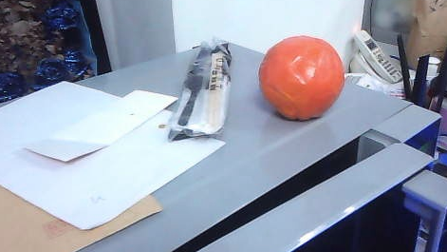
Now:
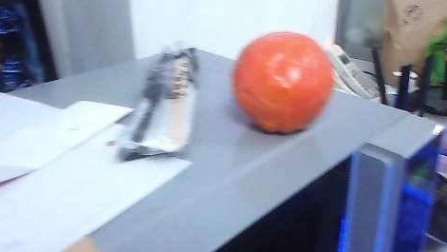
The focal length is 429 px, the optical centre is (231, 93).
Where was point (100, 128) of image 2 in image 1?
[153, 114]
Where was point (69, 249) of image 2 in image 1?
[139, 203]
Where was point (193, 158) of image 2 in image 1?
[227, 139]
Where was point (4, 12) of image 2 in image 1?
[65, 10]
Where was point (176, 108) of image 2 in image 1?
[214, 98]
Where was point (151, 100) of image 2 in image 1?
[192, 90]
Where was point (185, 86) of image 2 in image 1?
[221, 78]
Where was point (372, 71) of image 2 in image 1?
[398, 56]
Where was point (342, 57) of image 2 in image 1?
[368, 42]
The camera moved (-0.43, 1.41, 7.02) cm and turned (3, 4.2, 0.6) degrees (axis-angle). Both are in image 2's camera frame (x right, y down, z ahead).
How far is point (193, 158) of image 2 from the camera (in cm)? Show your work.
Match in image 1: (227, 139)
Lens distortion: small
Without the rotation = (227, 139) rotated by (-3, -4.2, -0.6) degrees = (196, 162)
Disparity in y = 162 − 158 = 4 px, too small to triangulate
Depth ≈ 29.0 cm
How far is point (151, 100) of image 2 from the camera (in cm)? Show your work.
Match in image 1: (192, 90)
Lens distortion: small
Without the rotation = (192, 90) rotated by (-3, -4.2, -0.6) degrees = (160, 113)
Disparity in y = 113 − 100 = 13 px
Pixels from centre = 113 − 93 = 20 px
Depth = (focal length × move down − pixels from centre × move ahead) / disparity = (429 × 1.41 − 20 × 7.02) / 13 = (604.89 − 140.4) / 13 = 464.49 / 13 = 35.7 cm
